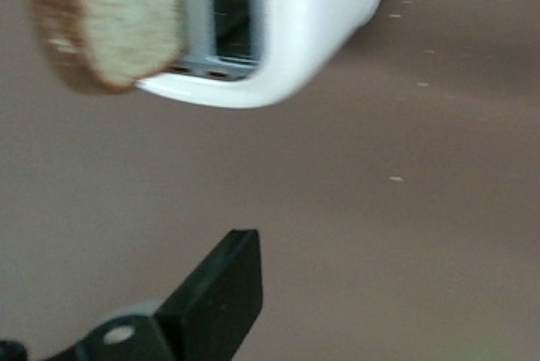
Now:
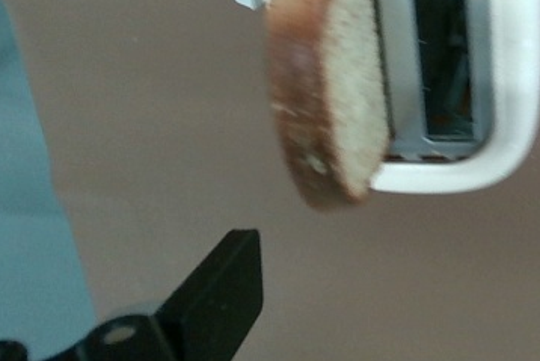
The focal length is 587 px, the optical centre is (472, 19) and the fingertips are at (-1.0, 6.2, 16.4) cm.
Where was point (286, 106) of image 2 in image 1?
out of view
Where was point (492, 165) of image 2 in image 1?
[266, 87]
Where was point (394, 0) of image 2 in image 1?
out of view
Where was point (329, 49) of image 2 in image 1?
out of view
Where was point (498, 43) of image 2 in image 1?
out of view
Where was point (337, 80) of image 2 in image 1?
out of view
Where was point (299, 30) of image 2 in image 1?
out of view
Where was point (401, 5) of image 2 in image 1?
out of view
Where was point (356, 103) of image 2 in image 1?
[127, 6]
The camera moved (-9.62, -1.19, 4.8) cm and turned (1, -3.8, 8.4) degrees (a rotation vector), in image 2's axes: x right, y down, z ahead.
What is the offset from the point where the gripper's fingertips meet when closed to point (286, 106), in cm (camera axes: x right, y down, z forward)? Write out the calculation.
Match in image 1: out of view, so can't triangulate
Estimated depth ≈ 19.5 cm
Right of the camera = (x - centre x) × depth / focal length = (286 - 472) × 19.5 / 587 = -6.2 cm
Down from the camera = (y - centre y) × depth / focal length = (106 - 19) × 19.5 / 587 = 2.9 cm
From the fingertips = (right, down, depth) - fingertips = (-6.2, 2.9, 19.5) - (-1.0, 6.2, 16.4) = (-5.2, -3.3, 3.1) cm
Is that point where the fingertips would close? no
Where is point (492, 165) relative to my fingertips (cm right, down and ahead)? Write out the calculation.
Match in image 1: (266, 87)
Lens distortion: small
Without the rotation = (266, 87) rotated by (-1, 3.8, -8.4) degrees = (321, 122)
Parallax in x = 321 - 492 = -171 px
Pixels from centre = 321 - 472 = -151 px
Depth = (focal length × move right - pixels from centre × move ahead) / parallax = (587 × (-9.62) - (-151) × 4.8) / (-171) = (-5646.94 - (-724.8)) / (-171) = -4922.14 / (-171) = 28.8 cm
Right of the camera = (x - centre x) × depth / focal length = (492 - 472) × 28.8 / 587 = 1.0 cm
Down from the camera = (y - centre y) × depth / focal length = (165 - 19) × 28.8 / 587 = 7.2 cm
From the fingertips = (right, down, depth) - fingertips = (1.0, 7.2, 28.8) - (-1.0, 6.2, 16.4) = (2.0, 1.0, 12.4) cm
Is that point where the fingertips would close? no
